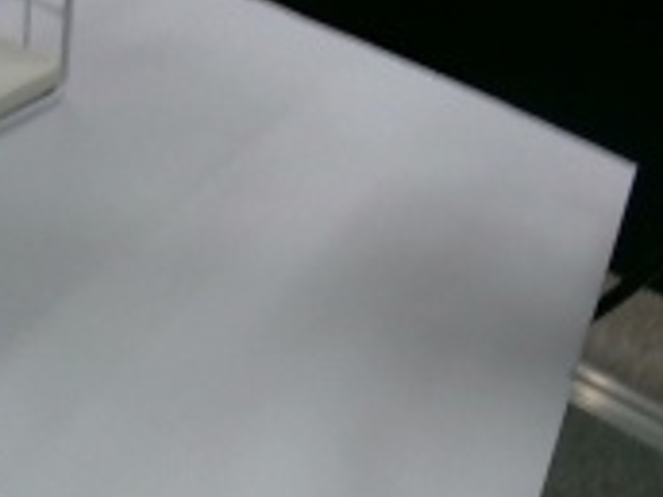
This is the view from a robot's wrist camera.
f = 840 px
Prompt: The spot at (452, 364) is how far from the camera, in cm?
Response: 31 centimeters

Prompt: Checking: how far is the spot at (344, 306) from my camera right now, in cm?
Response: 32 centimeters

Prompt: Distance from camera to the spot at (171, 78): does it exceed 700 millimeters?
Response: no

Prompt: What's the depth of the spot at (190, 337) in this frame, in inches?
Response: 11 inches

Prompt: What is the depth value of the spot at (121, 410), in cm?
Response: 25 centimeters

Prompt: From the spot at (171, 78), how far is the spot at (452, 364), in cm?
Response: 21 centimeters

